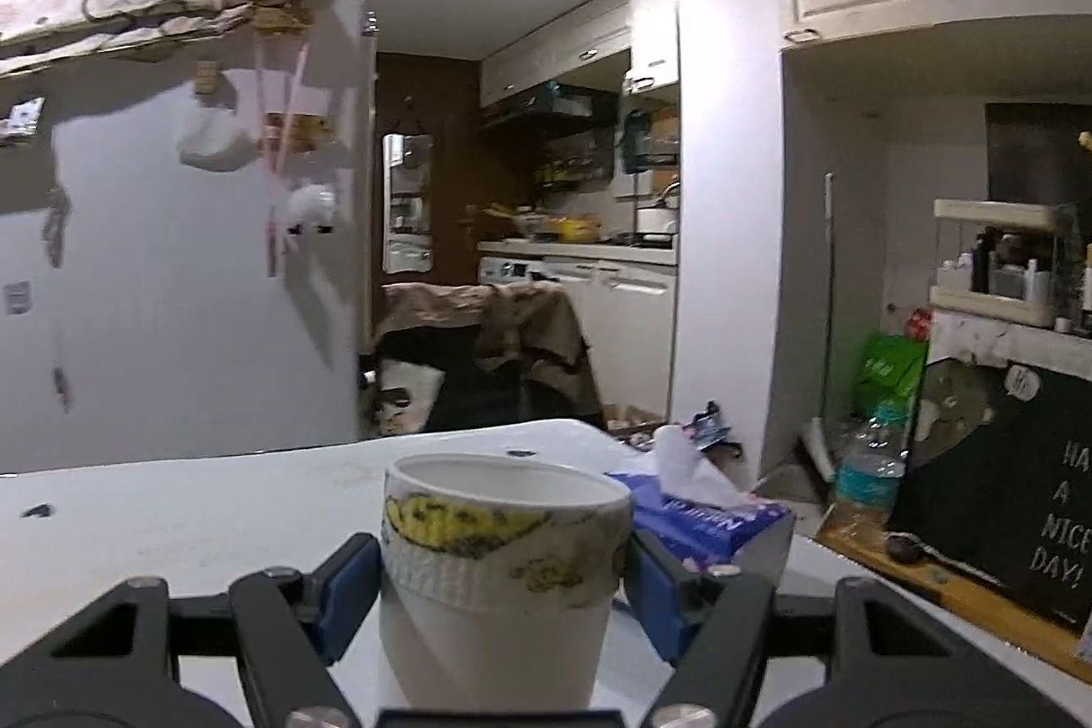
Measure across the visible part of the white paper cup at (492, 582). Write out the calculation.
Real size ≈ 4.7 cm
Endpoints: (382, 581), (617, 585)
Size in pixels = √((617 - 382)² + (585 - 581)²) = 235 px
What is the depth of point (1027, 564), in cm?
95.4
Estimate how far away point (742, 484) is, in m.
1.653
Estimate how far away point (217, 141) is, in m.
0.967
